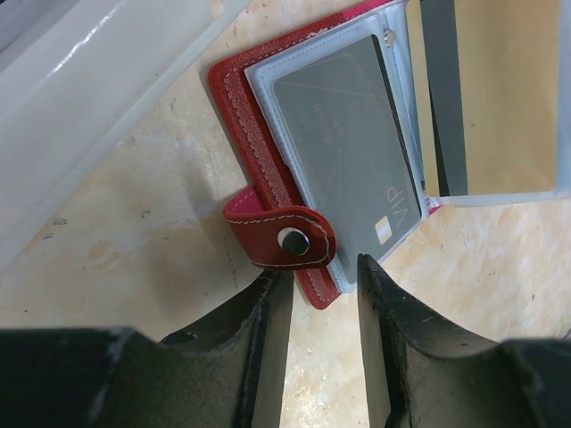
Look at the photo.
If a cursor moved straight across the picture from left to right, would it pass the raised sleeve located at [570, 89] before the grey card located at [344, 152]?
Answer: No
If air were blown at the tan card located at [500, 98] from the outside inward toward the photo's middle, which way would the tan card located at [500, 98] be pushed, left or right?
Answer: Left
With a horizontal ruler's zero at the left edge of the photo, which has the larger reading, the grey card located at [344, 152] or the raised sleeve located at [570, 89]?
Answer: The raised sleeve
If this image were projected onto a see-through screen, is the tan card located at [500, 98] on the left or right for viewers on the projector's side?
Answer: Right
